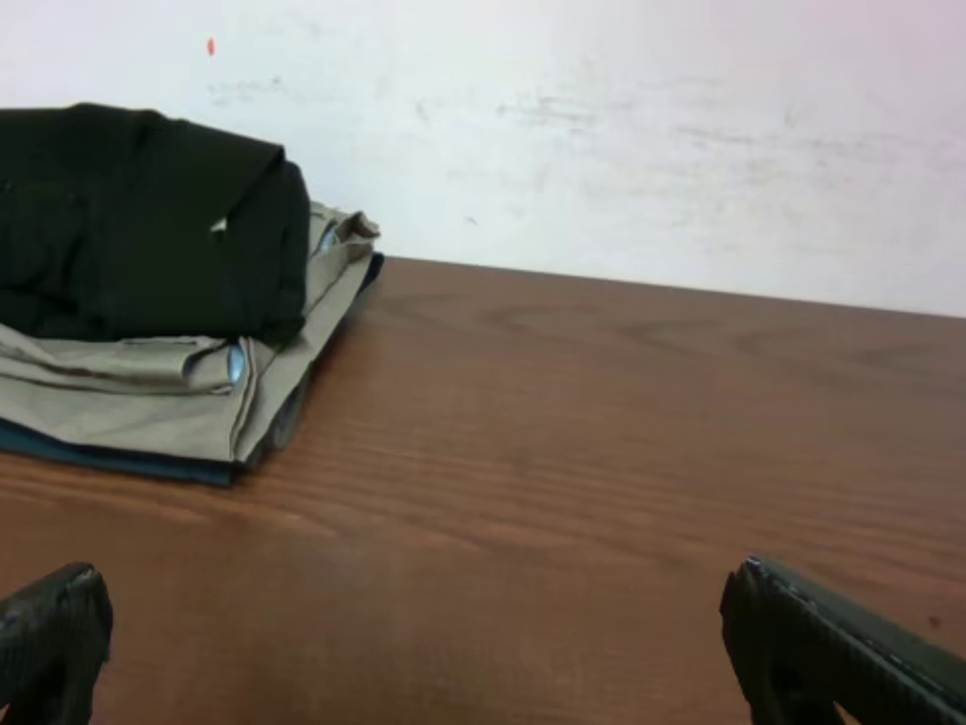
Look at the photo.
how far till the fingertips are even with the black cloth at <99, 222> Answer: roughly 27.9 centimeters
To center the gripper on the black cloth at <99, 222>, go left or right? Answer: left
